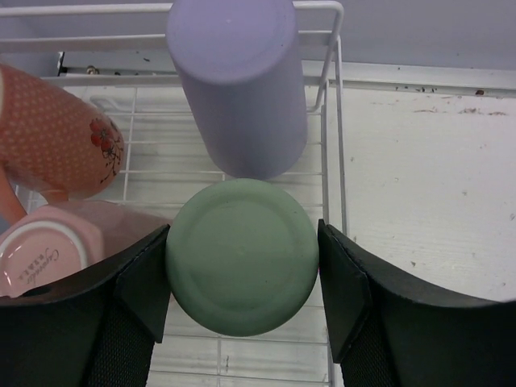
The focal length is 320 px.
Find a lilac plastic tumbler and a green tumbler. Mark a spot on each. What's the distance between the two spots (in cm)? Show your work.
Lilac plastic tumbler: at (234, 48), depth ≈ 13.6 cm
Green tumbler: at (243, 249), depth ≈ 12.0 cm
Gap in the image plane ≈ 8.5 cm
Depth gap = 13.6 − 12.0 = 1.6 cm
Total distance = √(gap in the image plane² + depth gap²) = √(8.5² + 1.6²) = 8.6 cm
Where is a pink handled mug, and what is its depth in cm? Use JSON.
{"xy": [61, 148], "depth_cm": 20.4}
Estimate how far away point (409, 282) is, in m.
0.077
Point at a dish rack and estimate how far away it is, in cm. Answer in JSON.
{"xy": [169, 167], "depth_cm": 31.1}
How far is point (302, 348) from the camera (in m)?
0.272
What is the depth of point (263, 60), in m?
0.135
